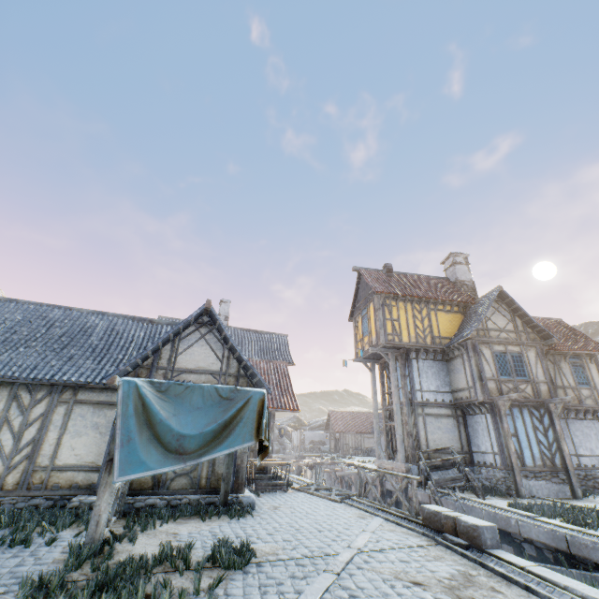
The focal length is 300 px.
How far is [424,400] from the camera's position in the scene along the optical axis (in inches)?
646

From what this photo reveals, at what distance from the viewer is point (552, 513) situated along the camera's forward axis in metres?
9.18

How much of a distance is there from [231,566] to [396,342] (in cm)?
1356

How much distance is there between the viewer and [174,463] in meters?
6.05

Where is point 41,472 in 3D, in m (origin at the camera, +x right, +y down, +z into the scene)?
(-7.14, 4.78, 8.29)

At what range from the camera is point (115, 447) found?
19.0 feet

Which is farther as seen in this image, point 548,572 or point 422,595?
point 548,572

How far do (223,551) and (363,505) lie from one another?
21.0 ft

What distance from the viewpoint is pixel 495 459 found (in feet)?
46.4

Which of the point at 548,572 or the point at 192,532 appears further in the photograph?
the point at 192,532

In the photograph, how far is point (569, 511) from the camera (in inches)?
393

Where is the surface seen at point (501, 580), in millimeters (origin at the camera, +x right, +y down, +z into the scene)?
(3370, 4699, 5004)

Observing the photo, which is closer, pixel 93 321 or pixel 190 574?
pixel 190 574

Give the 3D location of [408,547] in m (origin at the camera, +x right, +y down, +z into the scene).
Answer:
(2.33, 5.31, 6.39)

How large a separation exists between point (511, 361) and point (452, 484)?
7.19 metres

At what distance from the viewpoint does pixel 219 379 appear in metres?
10.7

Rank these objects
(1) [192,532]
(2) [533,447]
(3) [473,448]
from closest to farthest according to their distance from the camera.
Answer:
1. (1) [192,532]
2. (2) [533,447]
3. (3) [473,448]

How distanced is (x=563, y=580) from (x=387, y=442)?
13914mm

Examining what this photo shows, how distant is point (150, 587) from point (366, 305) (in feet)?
54.3

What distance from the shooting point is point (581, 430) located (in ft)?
53.1

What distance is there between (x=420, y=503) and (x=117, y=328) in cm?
1539

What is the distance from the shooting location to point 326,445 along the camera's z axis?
47.0 meters

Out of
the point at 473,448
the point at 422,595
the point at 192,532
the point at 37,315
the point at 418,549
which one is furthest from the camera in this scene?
the point at 473,448
